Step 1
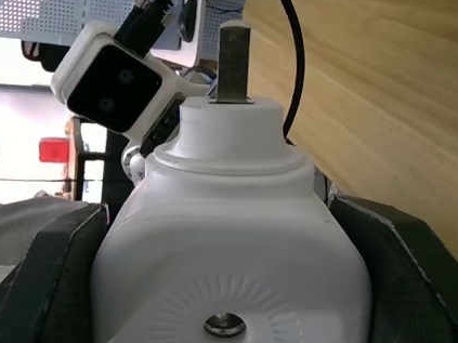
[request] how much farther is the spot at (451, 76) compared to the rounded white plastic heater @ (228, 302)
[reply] about 30.1 cm
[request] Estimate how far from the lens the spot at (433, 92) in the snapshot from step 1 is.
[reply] about 40.0 cm
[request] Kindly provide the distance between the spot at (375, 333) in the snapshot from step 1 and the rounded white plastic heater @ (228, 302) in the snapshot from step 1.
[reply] about 2.9 cm
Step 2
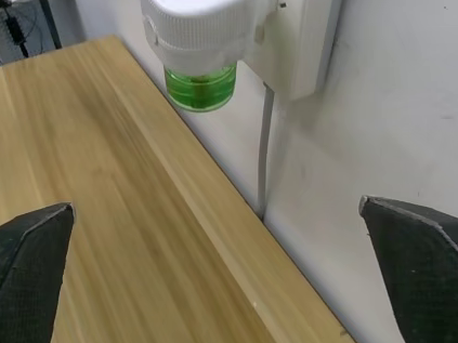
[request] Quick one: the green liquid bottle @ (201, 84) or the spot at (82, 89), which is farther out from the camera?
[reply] the spot at (82, 89)
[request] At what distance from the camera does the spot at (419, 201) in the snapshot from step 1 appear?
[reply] about 40.0 cm
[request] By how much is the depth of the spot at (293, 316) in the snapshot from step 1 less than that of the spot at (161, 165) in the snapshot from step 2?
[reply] 40.4 cm
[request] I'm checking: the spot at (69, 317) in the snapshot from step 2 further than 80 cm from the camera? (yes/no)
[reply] no
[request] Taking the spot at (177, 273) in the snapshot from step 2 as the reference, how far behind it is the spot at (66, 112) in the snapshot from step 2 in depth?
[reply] about 17.8 cm
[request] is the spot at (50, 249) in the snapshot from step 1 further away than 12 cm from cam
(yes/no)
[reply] no
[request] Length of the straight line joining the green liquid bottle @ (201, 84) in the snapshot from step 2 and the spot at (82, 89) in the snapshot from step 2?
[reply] about 44.9 cm
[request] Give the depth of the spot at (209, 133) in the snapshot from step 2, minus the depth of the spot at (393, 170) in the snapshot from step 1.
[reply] 7.8 cm
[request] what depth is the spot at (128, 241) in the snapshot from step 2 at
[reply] about 41.2 cm
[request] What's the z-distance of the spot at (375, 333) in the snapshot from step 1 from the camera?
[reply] about 8.5 cm
